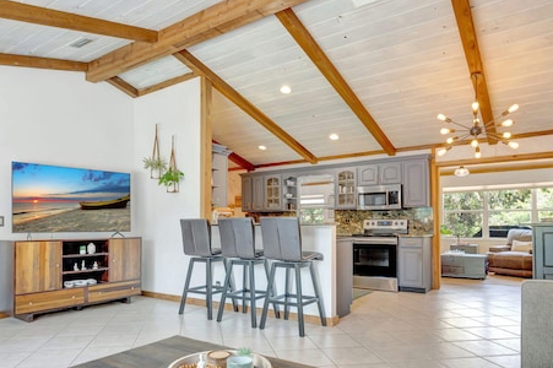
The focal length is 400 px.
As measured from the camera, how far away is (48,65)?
493cm

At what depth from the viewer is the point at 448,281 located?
764 centimetres

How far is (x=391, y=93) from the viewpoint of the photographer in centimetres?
552

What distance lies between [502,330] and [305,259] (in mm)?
2137

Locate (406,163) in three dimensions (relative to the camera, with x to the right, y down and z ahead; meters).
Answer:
(2.17, -0.32, 6.88)

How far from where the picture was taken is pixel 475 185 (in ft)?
34.3

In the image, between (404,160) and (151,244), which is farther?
(404,160)

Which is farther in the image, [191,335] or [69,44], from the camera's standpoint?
[69,44]

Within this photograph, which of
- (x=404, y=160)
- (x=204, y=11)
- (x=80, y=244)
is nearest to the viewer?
(x=204, y=11)

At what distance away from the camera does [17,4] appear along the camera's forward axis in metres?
3.46

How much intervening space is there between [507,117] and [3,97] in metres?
6.48

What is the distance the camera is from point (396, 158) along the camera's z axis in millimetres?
6994

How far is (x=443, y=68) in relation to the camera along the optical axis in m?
4.87

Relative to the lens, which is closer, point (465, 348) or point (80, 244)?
point (465, 348)

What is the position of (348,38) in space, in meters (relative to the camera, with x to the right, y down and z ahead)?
(0.79, -1.58, 4.56)

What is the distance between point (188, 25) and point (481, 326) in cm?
441

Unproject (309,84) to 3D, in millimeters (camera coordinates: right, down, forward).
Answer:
(437, -1330, 5529)

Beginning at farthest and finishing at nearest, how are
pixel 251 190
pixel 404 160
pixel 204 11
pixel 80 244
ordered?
pixel 251 190 > pixel 404 160 > pixel 80 244 > pixel 204 11

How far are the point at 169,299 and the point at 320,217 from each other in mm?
3471

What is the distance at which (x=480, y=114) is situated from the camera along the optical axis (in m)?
5.83

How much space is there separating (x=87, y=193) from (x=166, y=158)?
3.69ft

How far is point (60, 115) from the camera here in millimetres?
5139

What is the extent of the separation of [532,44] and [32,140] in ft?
18.8
